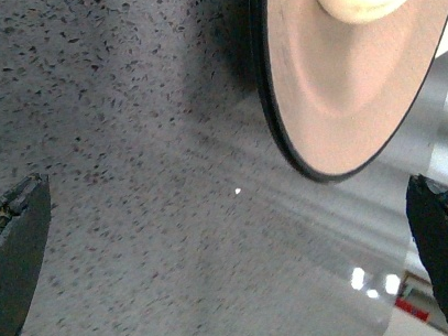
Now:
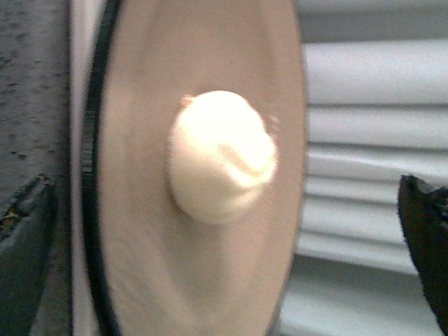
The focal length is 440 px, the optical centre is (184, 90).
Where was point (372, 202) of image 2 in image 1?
out of view
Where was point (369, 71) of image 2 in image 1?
out of view
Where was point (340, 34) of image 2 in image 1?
out of view
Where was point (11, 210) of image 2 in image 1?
on the gripper
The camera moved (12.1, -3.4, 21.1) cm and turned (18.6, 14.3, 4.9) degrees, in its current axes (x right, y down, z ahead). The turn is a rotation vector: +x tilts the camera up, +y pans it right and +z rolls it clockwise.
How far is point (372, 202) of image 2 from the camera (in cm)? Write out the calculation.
In image 1: out of view, so can't triangulate
Estimated depth ≈ 40.2 cm
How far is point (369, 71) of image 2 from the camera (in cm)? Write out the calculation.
In image 1: out of view, so can't triangulate
Estimated depth ≈ 40.0 cm
